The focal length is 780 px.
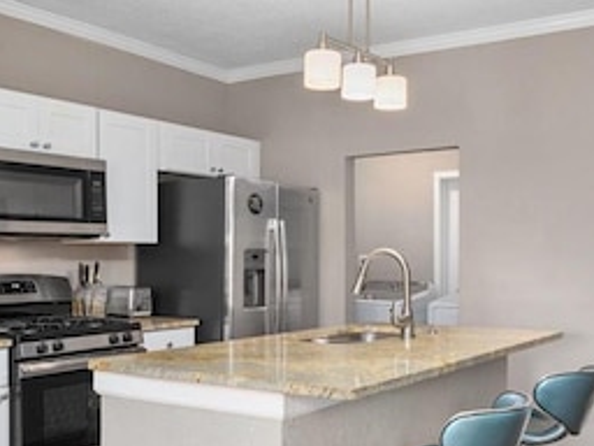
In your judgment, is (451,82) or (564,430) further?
(451,82)

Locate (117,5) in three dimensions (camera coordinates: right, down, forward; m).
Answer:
(-0.96, -1.15, 4.25)

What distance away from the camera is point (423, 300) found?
6556mm

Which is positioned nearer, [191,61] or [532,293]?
[532,293]

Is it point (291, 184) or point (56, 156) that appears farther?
point (291, 184)

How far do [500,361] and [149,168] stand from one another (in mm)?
2290

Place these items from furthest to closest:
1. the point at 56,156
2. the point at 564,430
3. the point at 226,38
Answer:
1. the point at 226,38
2. the point at 56,156
3. the point at 564,430

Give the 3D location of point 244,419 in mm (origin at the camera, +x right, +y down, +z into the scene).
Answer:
(-149, 566, 2228)

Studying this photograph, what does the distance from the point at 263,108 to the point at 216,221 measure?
1.25m

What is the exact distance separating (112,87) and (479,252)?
243cm

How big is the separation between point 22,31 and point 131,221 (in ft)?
3.86

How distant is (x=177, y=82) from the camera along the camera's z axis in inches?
209

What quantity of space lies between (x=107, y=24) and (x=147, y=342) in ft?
6.10

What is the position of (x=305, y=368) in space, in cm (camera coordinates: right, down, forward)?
(3, 43, 229)

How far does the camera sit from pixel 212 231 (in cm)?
460

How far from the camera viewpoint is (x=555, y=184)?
14.1 feet

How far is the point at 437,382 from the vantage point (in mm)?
3061

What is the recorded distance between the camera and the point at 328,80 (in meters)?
2.80

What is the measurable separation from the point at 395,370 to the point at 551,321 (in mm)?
2406

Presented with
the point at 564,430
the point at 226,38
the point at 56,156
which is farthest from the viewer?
the point at 226,38

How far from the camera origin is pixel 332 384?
1.99m

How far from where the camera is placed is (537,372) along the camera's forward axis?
14.1 feet

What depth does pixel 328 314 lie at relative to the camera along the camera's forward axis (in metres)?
5.19
